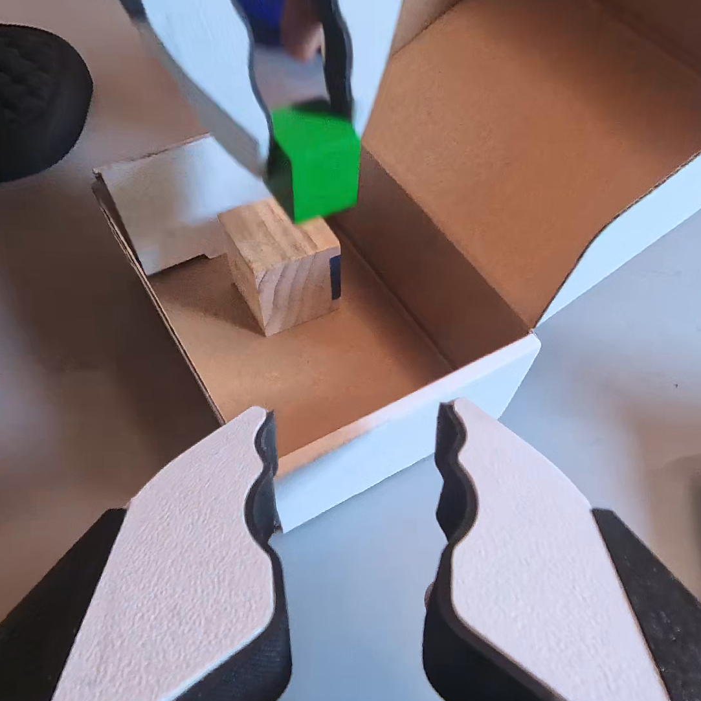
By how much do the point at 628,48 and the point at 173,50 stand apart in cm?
16.7

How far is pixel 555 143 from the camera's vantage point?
0.211 m

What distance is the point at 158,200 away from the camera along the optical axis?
24.2cm

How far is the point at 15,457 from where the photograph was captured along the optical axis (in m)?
0.207

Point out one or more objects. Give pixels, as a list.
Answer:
- open mailer box [614, 200]

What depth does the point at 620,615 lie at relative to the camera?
0.067 m

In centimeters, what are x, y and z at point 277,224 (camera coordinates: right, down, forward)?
(-3.0, -4.8, 23.2)

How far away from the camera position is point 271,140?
17.5cm

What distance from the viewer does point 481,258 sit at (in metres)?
0.201

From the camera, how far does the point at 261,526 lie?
0.304ft

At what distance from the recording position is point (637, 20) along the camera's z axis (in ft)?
0.715

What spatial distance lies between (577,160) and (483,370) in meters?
0.090

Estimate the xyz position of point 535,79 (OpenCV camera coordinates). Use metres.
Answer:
(0.073, -0.101, 0.226)
